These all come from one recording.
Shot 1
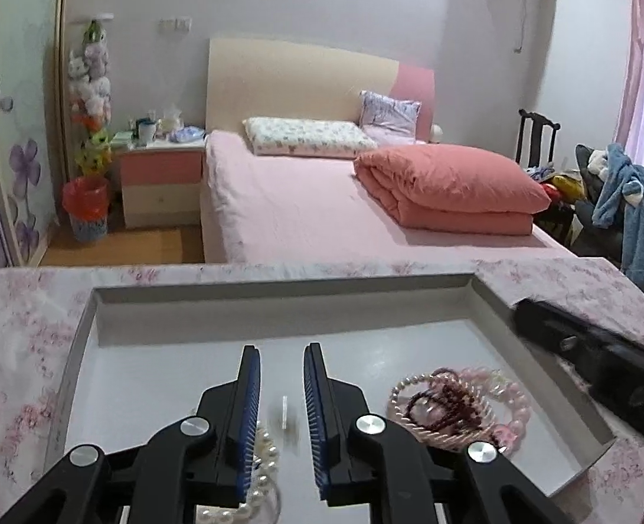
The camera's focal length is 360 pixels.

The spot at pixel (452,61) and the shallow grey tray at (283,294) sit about 2.66 m from each other.
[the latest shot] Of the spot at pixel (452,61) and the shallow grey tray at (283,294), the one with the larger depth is the spot at pixel (452,61).
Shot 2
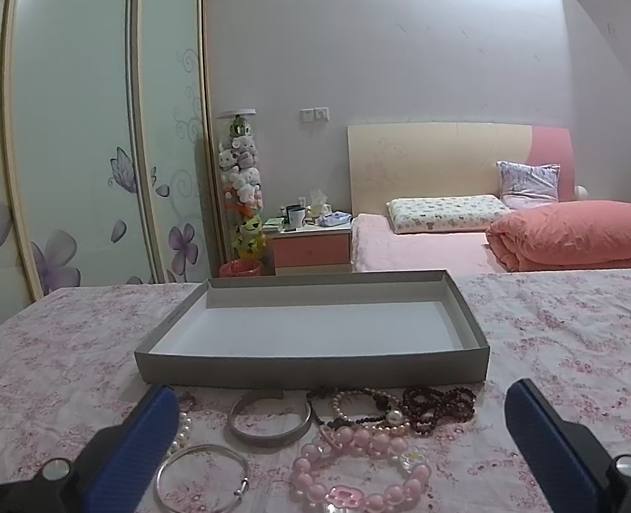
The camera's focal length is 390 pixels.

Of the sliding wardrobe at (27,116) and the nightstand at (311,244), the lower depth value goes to the sliding wardrobe.
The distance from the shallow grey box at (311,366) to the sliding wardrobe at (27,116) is 1.22 m.
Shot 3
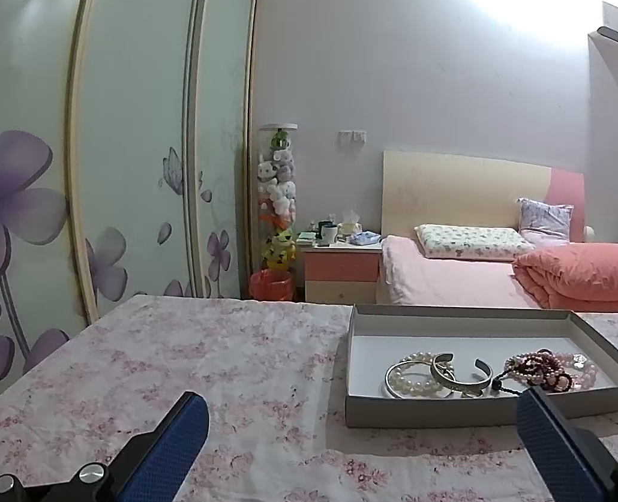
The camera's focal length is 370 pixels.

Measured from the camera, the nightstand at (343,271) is 2.17 m away.
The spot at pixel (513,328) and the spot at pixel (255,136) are 2.20 m apart.
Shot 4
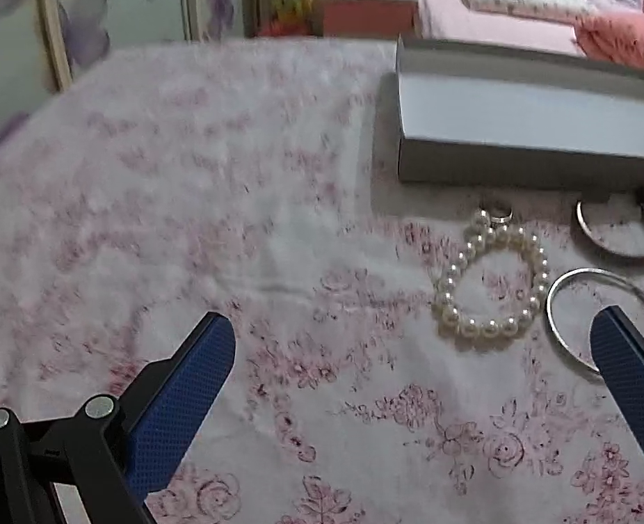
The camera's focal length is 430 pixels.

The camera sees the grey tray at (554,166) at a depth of 0.24 m.
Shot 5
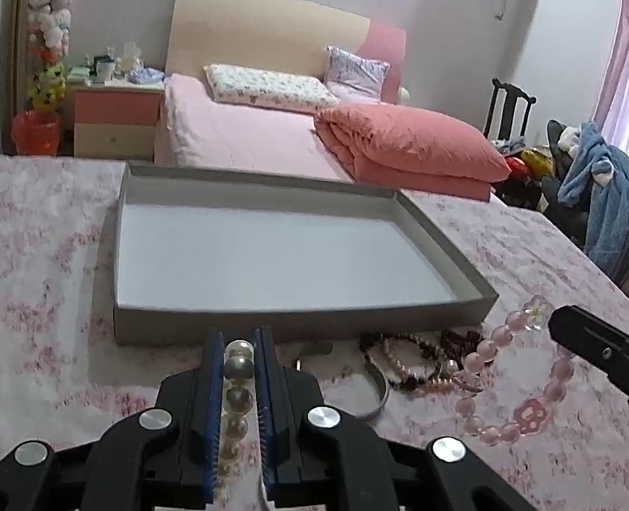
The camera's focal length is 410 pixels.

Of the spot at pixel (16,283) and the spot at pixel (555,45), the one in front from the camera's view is the spot at pixel (16,283).
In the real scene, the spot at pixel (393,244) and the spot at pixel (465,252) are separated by 0.11 m, point to point.
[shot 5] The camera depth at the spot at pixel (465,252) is 0.49 m.
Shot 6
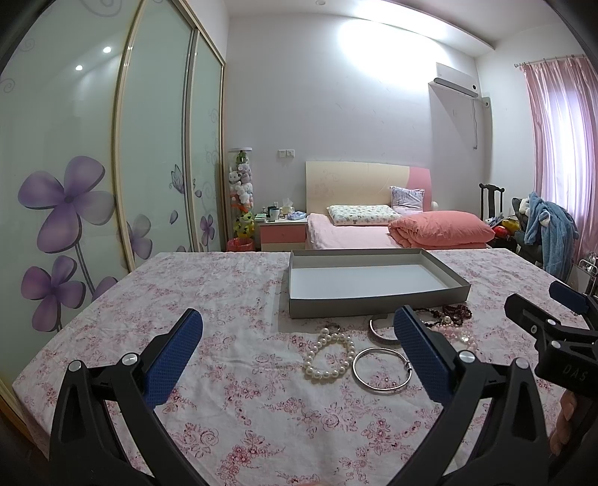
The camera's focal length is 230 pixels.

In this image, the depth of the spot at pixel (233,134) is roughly 2.22 m.
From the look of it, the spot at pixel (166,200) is 1.25 m from the camera.
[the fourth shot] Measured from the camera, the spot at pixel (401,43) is 0.39 m away.
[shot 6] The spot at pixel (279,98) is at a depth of 2.14 m.
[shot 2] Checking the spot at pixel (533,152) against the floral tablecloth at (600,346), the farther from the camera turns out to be the spot at pixel (533,152).
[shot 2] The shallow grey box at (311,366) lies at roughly 0.32 m from the camera.
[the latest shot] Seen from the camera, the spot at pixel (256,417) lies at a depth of 0.17 m.
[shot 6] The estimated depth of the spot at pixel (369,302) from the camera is 0.32 m.
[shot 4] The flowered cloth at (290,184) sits 0.28 m from the camera.
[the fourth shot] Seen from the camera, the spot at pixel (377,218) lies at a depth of 0.25 m.
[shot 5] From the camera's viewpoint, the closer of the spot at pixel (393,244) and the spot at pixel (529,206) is the spot at pixel (393,244).
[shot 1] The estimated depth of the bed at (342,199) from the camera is 1.37 m.
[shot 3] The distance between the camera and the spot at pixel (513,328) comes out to 0.45 m.
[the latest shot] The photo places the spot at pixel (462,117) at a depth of 2.18 m.
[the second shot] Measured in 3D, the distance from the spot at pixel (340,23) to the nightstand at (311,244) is 1.43 m.
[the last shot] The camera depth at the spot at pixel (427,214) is 1.47 m.
